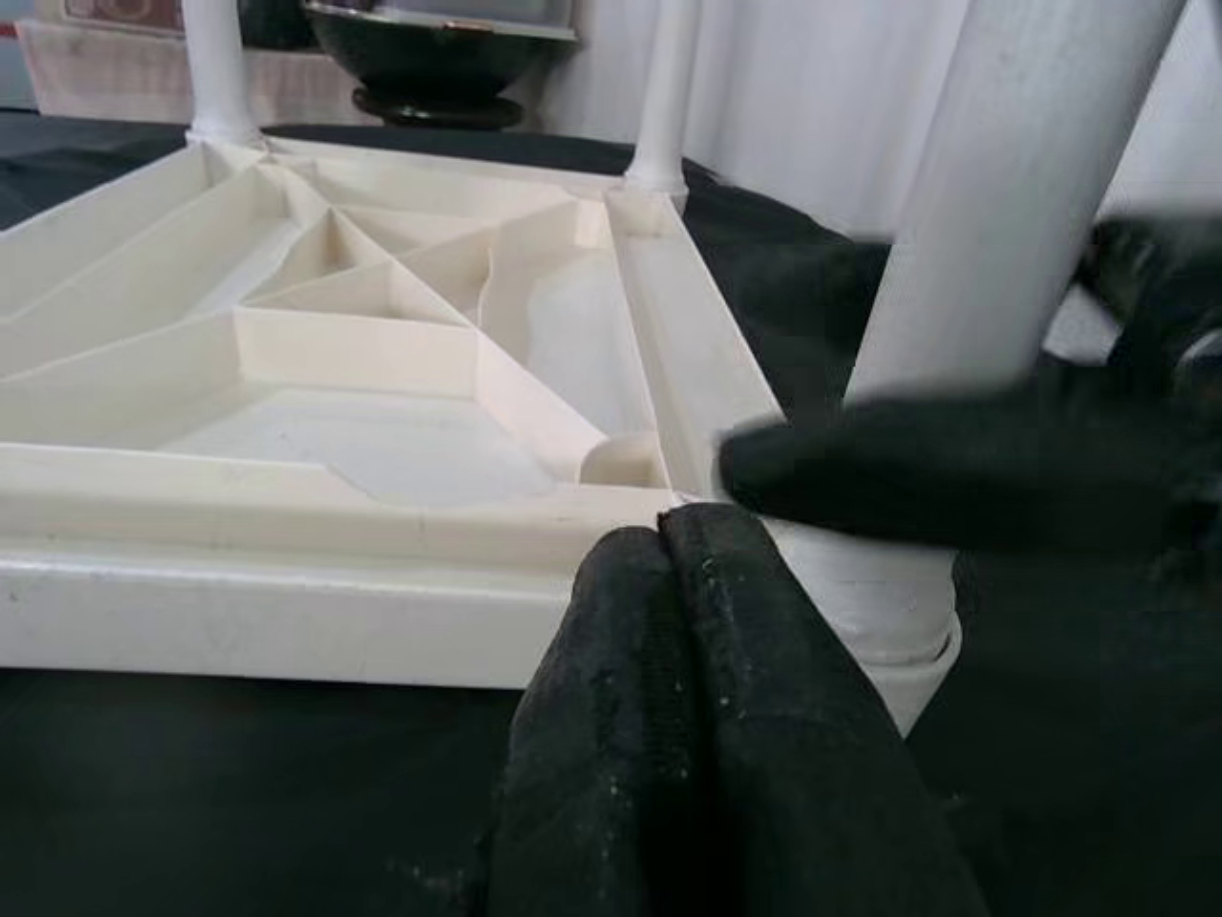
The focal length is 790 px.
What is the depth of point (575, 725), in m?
0.06
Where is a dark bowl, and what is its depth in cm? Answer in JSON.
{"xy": [405, 62], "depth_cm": 82.1}
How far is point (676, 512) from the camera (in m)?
0.09
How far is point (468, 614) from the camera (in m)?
0.17
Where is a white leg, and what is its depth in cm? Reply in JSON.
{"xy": [214, 37], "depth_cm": 43.5}
